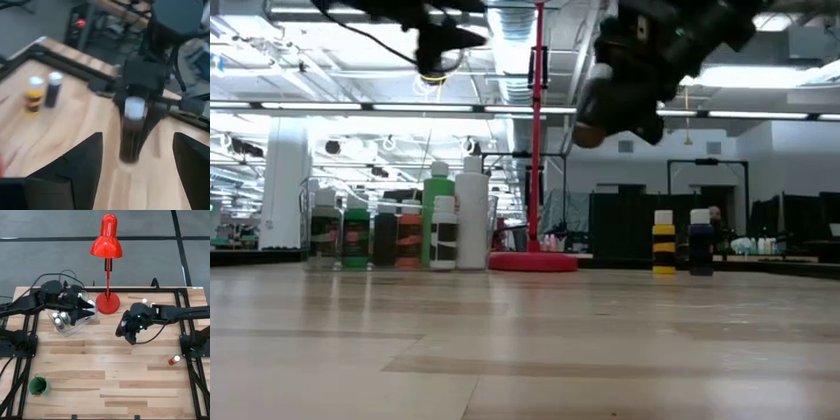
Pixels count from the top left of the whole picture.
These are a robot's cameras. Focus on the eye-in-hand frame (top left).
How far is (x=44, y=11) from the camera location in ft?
10.529

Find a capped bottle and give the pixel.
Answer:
(132,131)

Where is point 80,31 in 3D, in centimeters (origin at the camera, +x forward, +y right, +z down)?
(236.1, -29.1, -89.8)

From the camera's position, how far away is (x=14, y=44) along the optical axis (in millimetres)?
2254

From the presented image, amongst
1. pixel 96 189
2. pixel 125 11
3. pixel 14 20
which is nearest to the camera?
pixel 96 189

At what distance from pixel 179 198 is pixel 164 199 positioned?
4.7 centimetres

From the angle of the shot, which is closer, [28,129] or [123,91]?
[123,91]

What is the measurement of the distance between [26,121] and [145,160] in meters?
0.318

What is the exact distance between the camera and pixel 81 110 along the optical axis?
56.4 cm

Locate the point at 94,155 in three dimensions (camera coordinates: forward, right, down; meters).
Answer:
(0.079, -0.004, 0.021)

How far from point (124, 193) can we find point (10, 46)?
224.2 centimetres

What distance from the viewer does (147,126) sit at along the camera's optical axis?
279mm

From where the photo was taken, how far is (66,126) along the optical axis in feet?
1.642

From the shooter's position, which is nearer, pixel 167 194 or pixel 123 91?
pixel 123 91

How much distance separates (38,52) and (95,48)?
1.785 meters

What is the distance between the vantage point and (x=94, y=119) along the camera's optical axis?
1.808 feet

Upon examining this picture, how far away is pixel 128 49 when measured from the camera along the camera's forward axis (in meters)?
2.786

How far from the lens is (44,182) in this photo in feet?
0.134
